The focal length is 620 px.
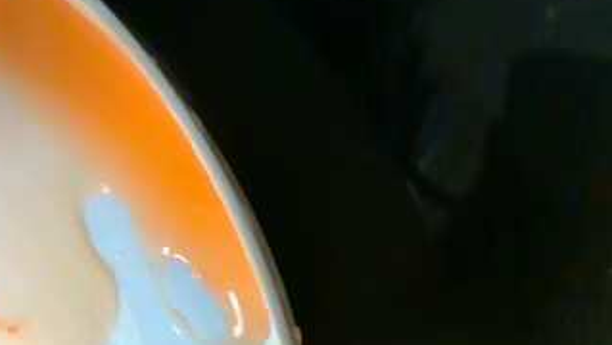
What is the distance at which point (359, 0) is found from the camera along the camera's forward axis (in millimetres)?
79

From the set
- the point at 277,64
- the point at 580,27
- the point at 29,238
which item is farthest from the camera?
the point at 29,238

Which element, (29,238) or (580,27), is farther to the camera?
(29,238)

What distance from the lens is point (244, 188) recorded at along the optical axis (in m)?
0.100

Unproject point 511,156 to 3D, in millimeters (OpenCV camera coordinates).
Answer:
(25, -2, 77)

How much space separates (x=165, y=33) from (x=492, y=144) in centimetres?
5.1

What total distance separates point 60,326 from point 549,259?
8.7 cm

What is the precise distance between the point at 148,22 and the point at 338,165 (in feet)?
0.122

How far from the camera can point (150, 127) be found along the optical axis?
0.103 metres

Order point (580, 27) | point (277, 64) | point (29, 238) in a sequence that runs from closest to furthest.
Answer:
point (580, 27), point (277, 64), point (29, 238)

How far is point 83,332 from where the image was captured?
0.370ft

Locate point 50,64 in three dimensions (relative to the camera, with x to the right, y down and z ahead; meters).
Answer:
(-0.043, -0.018, 0.107)

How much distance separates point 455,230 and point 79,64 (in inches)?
2.64

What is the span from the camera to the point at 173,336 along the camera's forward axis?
0.348 feet

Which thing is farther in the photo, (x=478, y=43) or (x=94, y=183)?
(x=94, y=183)

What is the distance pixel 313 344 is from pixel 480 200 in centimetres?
4.0

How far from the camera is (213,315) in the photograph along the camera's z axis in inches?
4.05

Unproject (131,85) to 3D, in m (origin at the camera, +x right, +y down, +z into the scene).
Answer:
(-0.028, -0.014, 0.102)

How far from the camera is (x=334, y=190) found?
91 mm

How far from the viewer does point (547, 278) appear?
0.262 feet

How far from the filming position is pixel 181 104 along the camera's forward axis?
100 millimetres

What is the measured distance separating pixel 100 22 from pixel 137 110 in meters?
0.015
